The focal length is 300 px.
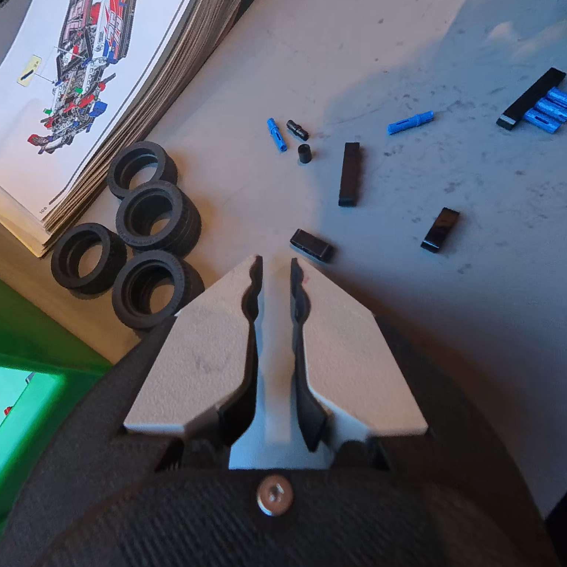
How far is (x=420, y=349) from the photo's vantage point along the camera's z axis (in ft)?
0.45

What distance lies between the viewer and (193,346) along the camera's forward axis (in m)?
0.08

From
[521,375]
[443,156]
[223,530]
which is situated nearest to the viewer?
[223,530]

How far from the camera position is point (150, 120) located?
0.686ft

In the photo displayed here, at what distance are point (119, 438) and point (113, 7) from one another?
0.30 m

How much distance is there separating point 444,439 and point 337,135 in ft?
0.56

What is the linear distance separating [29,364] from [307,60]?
0.753 feet

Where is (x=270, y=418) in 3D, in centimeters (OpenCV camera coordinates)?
(-0.7, 6.5, 14.1)

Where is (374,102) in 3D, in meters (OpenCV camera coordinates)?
(0.055, -0.109, 0.182)

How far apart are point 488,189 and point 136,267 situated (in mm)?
185

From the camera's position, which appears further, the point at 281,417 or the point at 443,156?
the point at 443,156

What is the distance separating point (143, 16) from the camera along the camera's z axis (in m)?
0.21

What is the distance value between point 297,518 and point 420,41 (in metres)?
0.25

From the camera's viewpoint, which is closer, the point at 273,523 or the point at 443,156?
the point at 273,523

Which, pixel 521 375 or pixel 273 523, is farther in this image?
pixel 521 375

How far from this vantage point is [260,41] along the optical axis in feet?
0.71

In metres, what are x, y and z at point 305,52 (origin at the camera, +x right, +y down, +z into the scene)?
(0.014, -0.157, 0.205)

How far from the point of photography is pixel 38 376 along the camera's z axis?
0.372ft

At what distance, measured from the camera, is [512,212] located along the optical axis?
0.15 meters

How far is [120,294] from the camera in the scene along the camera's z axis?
0.15 meters

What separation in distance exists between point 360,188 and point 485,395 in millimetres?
116

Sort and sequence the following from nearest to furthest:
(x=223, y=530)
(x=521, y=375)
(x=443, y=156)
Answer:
(x=223, y=530)
(x=521, y=375)
(x=443, y=156)

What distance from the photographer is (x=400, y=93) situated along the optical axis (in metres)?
0.18
